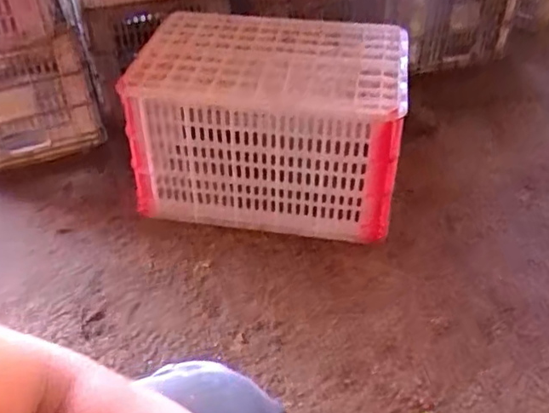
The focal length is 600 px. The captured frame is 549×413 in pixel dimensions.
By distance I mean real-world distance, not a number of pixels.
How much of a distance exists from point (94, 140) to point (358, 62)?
62.2 centimetres

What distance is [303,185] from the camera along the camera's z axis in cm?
110.3

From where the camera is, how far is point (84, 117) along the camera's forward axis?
1.325 m

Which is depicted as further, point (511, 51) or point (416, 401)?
point (511, 51)

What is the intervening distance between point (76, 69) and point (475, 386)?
98.8cm

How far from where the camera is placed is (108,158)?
1346 millimetres

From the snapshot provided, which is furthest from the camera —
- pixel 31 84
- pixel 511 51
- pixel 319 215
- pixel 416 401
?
pixel 511 51

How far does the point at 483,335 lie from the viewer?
0.978 meters

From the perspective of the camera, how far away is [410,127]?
1.400 metres

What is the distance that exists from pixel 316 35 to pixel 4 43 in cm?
60.8

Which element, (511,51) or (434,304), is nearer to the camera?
(434,304)

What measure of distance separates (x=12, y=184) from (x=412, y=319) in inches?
36.55

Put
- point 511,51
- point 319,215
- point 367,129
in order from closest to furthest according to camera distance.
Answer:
1. point 367,129
2. point 319,215
3. point 511,51

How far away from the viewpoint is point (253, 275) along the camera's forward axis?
3.540 feet

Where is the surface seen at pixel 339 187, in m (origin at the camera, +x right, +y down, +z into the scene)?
(0.118, -0.034, 1.097)

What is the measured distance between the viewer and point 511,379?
0.925m

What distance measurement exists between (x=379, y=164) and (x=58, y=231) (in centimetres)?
65.0

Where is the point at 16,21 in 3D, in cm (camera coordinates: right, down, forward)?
(-49.5, -35.4, 113.9)

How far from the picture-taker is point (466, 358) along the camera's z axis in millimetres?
951

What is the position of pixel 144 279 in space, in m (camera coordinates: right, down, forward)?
(-0.243, 0.136, 1.111)

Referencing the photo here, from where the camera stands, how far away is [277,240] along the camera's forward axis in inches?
45.56

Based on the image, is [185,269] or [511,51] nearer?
[185,269]

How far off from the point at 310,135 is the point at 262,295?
289mm
